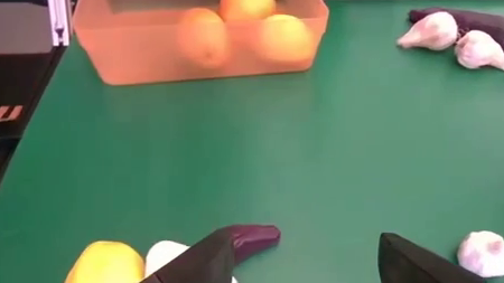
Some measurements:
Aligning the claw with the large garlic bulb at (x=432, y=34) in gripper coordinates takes 0.179 m to the right and 0.070 m up.
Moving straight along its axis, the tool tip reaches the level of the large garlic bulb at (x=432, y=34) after 0.374 m.
